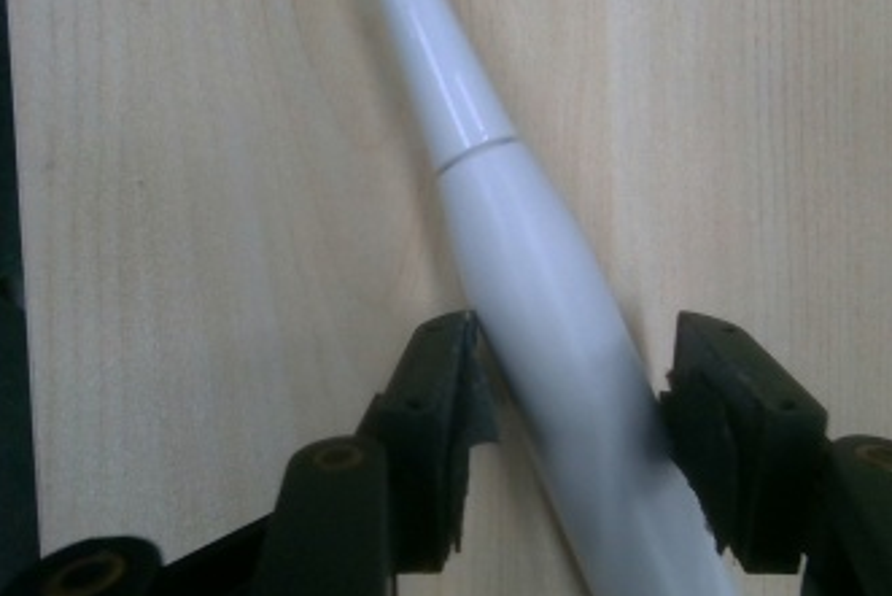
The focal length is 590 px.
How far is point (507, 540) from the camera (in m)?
0.119
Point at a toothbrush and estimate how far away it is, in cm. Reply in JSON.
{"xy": [537, 292], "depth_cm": 8.6}
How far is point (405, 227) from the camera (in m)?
0.111
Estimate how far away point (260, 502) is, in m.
0.112
